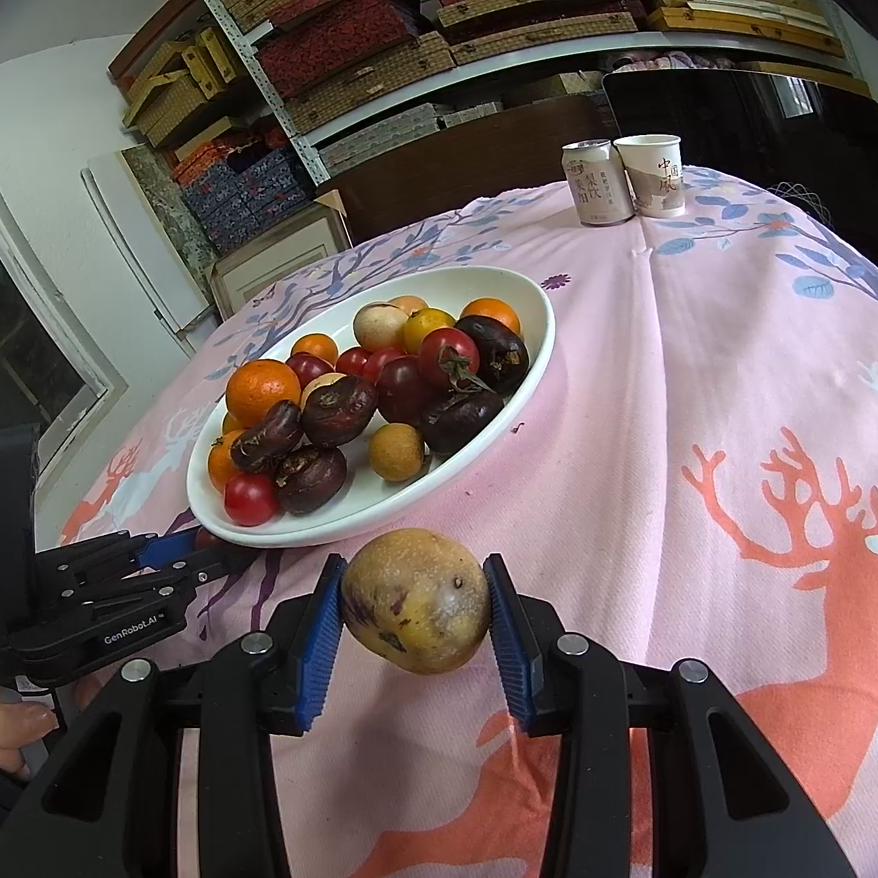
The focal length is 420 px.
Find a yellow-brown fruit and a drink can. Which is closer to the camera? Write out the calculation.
Yellow-brown fruit: at (415, 592), depth ≈ 9.8 cm
Drink can: at (600, 190), depth ≈ 32.2 cm
Comparison: 9.8 < 32.2
Closer to the camera: yellow-brown fruit
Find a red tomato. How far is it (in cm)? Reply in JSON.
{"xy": [250, 501], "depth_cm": 20.4}
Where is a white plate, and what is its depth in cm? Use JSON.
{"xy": [465, 285], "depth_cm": 29.2}
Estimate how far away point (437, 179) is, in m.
1.010
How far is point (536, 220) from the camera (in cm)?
41.8
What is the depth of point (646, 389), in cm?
18.0
